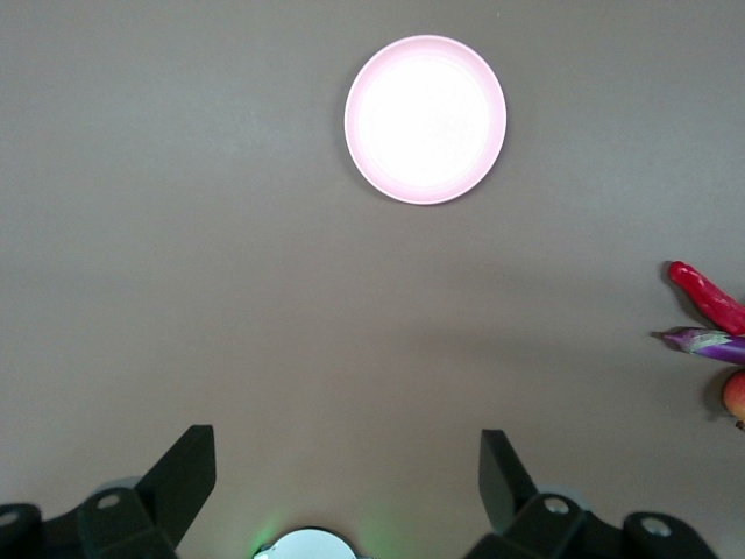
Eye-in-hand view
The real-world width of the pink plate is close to 201 mm.
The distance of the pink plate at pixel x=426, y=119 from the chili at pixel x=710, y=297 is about 438 mm.
